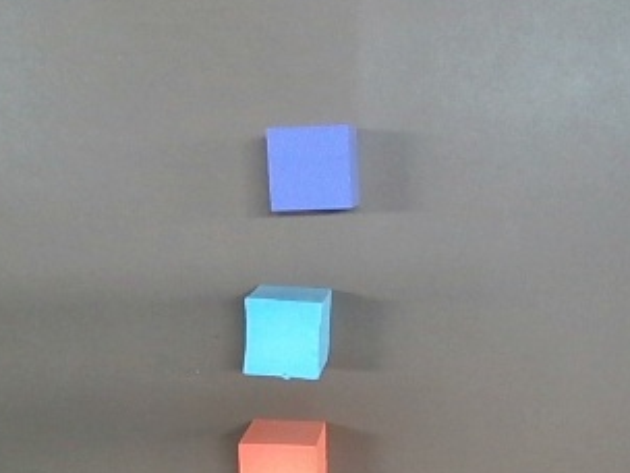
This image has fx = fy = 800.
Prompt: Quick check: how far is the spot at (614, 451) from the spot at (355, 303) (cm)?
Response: Measured in 3D, the distance from the spot at (614, 451) to the spot at (355, 303) is 24.4 centimetres.

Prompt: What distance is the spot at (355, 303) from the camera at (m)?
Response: The spot at (355, 303) has a depth from the camera of 0.652 metres.

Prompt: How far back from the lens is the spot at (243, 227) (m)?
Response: The range from the camera to the spot at (243, 227) is 0.661 metres.

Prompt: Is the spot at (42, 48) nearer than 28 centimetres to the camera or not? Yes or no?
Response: no

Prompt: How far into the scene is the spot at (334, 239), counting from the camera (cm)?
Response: The distance between the lens and the spot at (334, 239) is 65.0 centimetres.

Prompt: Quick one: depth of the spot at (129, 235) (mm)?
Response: Seen from the camera, the spot at (129, 235) lies at a depth of 677 millimetres.

